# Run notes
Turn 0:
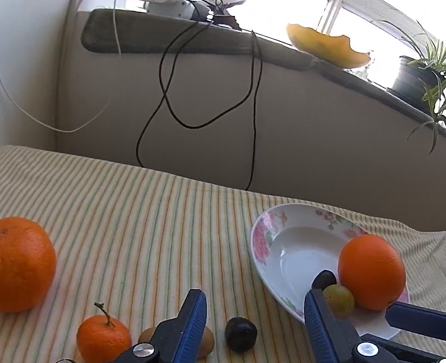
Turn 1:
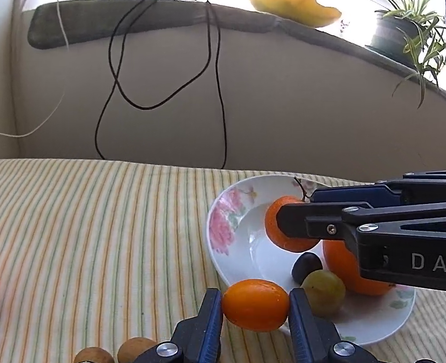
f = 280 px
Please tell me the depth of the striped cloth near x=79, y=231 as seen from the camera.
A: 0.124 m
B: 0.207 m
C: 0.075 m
B
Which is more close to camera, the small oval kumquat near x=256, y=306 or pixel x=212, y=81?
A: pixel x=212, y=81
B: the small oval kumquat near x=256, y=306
B
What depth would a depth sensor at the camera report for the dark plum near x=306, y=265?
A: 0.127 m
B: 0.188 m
B
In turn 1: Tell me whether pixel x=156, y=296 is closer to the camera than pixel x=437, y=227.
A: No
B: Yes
A
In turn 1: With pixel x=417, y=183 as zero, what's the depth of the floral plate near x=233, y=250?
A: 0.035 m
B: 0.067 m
B
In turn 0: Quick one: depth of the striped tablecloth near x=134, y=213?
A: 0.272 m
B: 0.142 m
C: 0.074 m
A
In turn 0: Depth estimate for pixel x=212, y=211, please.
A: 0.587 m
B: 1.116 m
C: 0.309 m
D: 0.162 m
C
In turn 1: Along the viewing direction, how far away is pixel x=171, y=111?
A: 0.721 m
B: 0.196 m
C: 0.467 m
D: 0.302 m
C
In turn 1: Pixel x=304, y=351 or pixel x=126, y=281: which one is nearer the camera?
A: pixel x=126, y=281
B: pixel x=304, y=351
B
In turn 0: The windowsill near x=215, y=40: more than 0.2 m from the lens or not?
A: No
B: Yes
B
